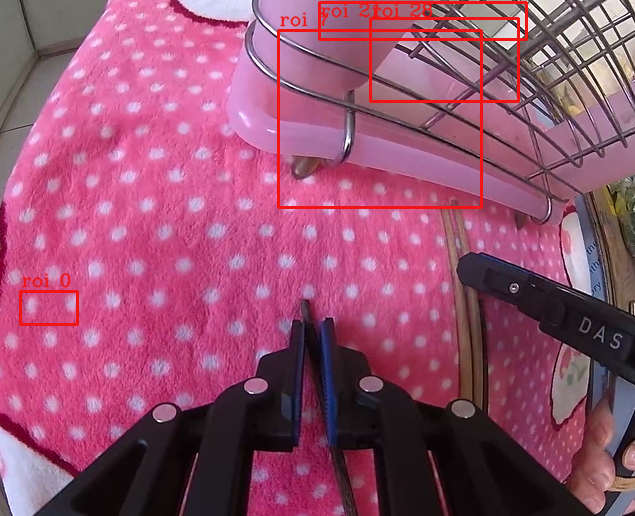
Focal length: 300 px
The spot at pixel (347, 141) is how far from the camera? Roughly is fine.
113 mm.
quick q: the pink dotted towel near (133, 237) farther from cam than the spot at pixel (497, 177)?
No.
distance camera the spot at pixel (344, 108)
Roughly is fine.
113 mm.
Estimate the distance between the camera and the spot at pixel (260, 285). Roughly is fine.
123 mm.
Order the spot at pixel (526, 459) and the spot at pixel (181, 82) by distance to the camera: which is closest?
The spot at pixel (526, 459).
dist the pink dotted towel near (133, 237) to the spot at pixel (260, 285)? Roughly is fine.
60 mm.
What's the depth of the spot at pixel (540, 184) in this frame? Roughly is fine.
166 mm.
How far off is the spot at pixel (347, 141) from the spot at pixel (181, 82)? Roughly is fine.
99 mm.
